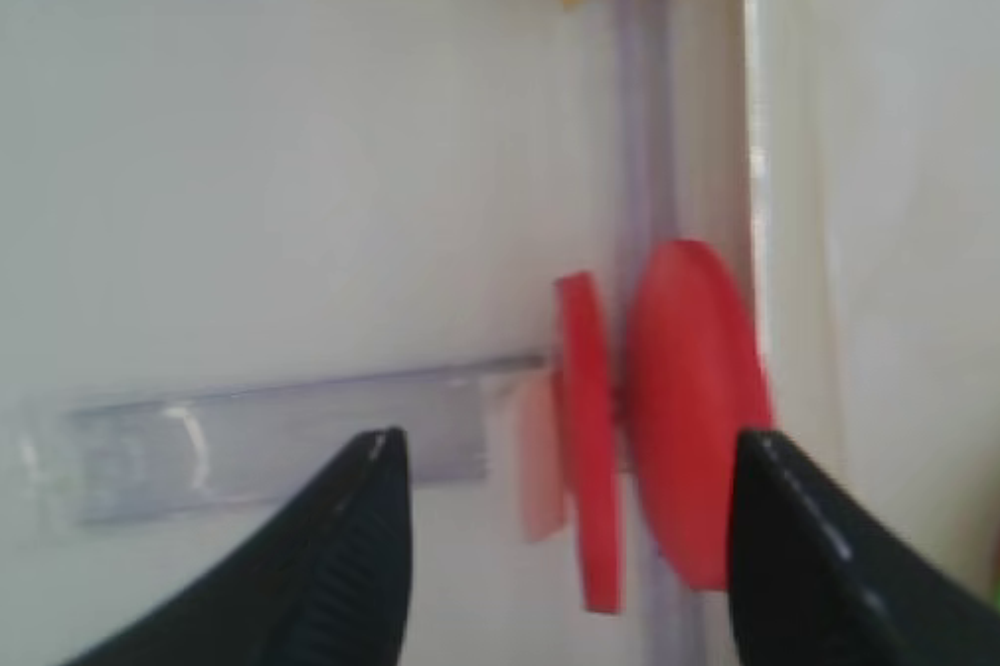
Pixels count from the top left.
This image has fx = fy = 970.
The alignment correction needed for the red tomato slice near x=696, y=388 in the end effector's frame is 1.1 inches right and 1.3 inches down.
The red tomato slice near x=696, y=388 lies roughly 3.4 inches from the fingertips.
